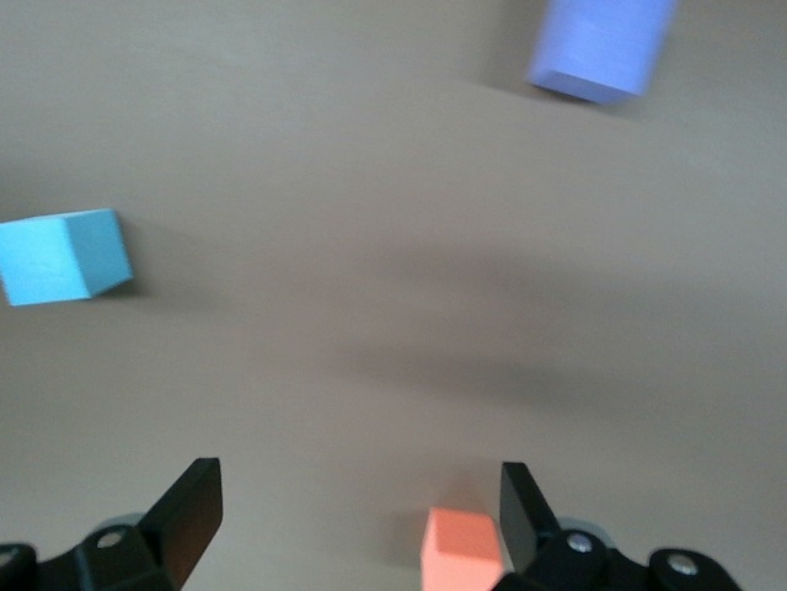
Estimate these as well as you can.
With x counting up from the image's left edge, would assigning the blue block located at x=62, y=257's x to the orange block located at x=460, y=550 by mistake give an x that is too large or too small?
Answer:
too small
If a robot that mixes up left and right were told to grab the one on the right in this view, which of the orange block located at x=460, y=550 or the blue block located at x=62, y=257 would it grab?
Answer:
the blue block
